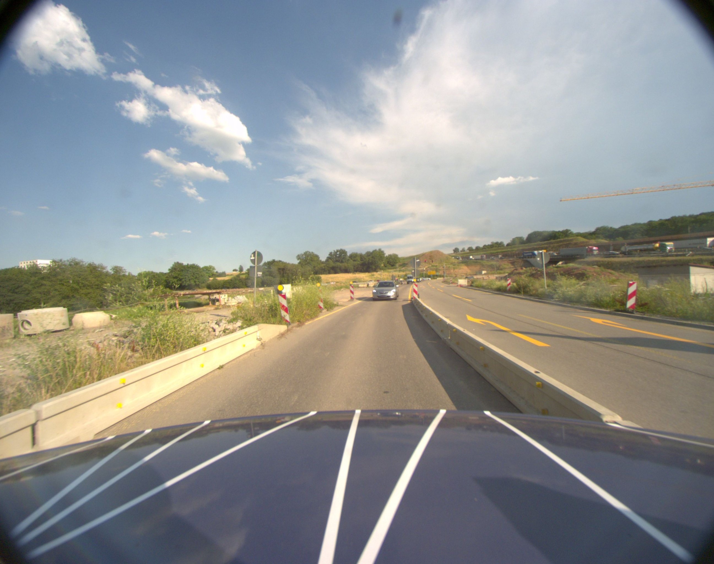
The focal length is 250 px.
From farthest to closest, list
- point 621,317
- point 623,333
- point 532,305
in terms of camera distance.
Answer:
point 532,305, point 621,317, point 623,333

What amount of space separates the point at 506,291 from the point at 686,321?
14662 millimetres

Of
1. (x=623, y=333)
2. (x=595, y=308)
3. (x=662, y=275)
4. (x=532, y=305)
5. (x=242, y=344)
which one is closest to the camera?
(x=242, y=344)

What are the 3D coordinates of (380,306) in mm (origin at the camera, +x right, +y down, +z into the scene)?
(1390, 1337, 15730)

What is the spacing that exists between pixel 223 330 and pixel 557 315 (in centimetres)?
1251

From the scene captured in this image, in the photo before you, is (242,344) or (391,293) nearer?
(242,344)

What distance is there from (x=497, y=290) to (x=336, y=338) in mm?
21587

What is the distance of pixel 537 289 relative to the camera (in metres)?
18.3

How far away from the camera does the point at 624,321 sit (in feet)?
29.3

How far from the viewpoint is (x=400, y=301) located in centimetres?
1852

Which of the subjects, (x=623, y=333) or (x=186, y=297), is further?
(x=186, y=297)

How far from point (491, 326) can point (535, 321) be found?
6.53ft

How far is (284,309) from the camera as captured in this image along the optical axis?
337 inches

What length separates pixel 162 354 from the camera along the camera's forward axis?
4.18 m

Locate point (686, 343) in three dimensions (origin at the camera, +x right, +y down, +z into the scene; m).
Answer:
(7.81, 1.41, 5.98)

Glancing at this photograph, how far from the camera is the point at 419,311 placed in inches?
448

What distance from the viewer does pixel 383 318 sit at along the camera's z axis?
10895mm

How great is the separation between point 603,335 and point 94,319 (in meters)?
20.1

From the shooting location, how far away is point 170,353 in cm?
428

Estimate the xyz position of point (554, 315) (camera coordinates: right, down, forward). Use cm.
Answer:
(833, 129, 1063)

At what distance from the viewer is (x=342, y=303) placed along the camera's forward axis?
18.4 metres

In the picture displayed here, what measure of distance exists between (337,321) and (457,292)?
1906 cm

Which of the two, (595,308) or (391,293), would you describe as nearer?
(595,308)
